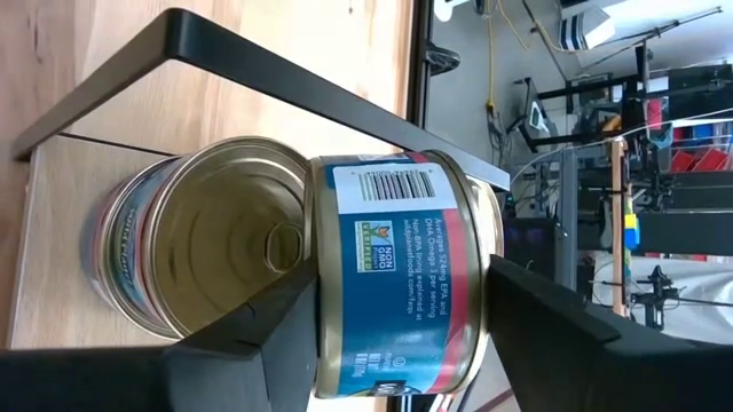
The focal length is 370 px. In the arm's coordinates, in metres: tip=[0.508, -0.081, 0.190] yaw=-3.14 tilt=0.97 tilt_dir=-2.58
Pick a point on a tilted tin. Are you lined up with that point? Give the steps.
Tilted tin: at (395, 275)
Going straight down, the gripper lands at: (409, 270)
Offset right in the image ≈ -0.016 m
Offset up in the image ≈ 0.000 m
Image right, in the arm's axes = (cos(yaw), sin(yaw)) = (cos(-3.14), sin(-3.14)) = (-1.000, -0.002)
Image up, in the arm's axes = (-sin(yaw), cos(yaw)) = (0.002, -1.000)
Move = offset right · image right + offset up · image up = -0.016 · (-1.000, -0.002) + 0.000 · (0.002, -1.000) = (0.016, 0.000) m
New position = tip + move = (0.508, -0.081) + (0.016, 0.000) = (0.524, -0.081) m
Length of the move = √(0.016² + 0.000²) = 0.016 m
Lined up (within 0.02 m)? 0.016 < 0.02, so yes
